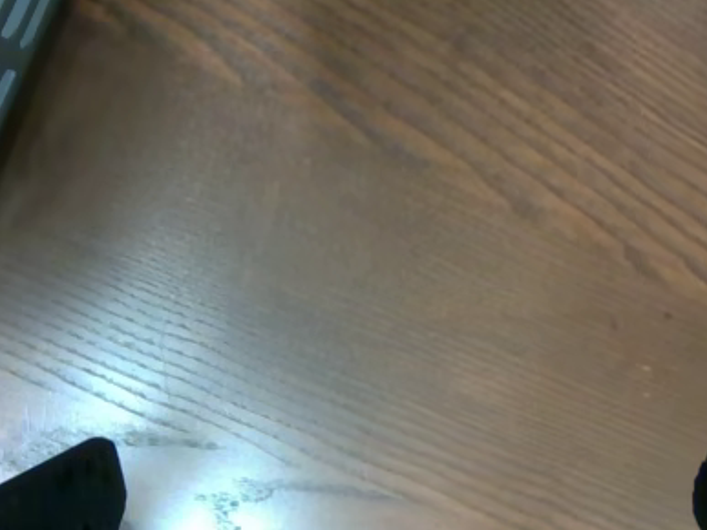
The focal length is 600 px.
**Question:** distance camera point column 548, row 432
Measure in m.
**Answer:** Along the camera's viewing axis, point column 548, row 432 is 0.36m out.

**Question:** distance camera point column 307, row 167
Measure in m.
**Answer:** Along the camera's viewing axis, point column 307, row 167 is 0.32m out.

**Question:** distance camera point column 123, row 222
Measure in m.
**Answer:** Along the camera's viewing axis, point column 123, row 222 is 0.31m out.

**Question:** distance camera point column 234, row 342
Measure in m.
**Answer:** Along the camera's viewing axis, point column 234, row 342 is 0.32m out.

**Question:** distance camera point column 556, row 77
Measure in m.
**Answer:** Along the camera's viewing axis, point column 556, row 77 is 0.33m out.

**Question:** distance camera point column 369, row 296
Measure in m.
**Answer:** Along the camera's viewing axis, point column 369, row 296 is 0.33m out.

